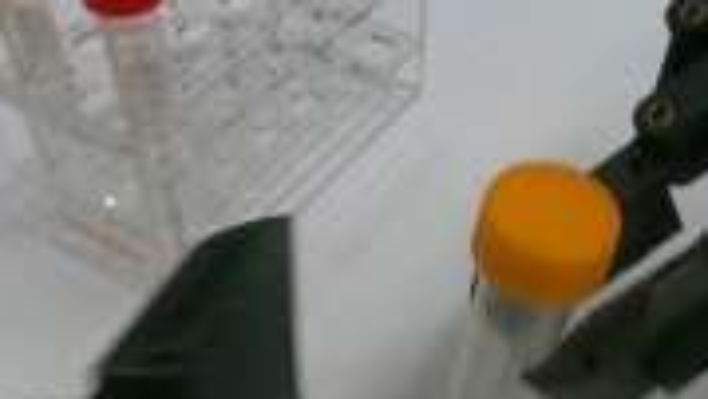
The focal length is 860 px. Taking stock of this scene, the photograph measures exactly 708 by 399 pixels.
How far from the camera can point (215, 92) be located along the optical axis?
0.290 m

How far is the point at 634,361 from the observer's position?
0.451 ft

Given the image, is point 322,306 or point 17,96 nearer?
point 17,96

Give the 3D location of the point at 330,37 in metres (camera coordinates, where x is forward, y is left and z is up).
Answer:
(0.312, 0.007, 0.057)

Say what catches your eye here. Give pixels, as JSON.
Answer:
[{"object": "clear rack", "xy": [286, 57]}]

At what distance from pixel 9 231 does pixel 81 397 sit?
86 mm

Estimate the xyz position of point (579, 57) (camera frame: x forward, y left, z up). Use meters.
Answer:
(0.418, -0.111, 0.070)

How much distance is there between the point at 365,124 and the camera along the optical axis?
38.3 cm

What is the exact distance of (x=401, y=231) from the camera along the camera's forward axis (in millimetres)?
337

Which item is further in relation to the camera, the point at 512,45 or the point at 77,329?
the point at 512,45

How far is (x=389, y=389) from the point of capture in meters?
0.285

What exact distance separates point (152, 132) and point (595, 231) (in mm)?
173

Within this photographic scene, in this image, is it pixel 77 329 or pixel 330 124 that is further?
pixel 330 124

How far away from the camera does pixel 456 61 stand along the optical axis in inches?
16.46

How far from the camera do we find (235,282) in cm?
9.1

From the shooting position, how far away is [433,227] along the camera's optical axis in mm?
339

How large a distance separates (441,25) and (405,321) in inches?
7.49

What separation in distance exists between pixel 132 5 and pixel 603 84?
24.2cm
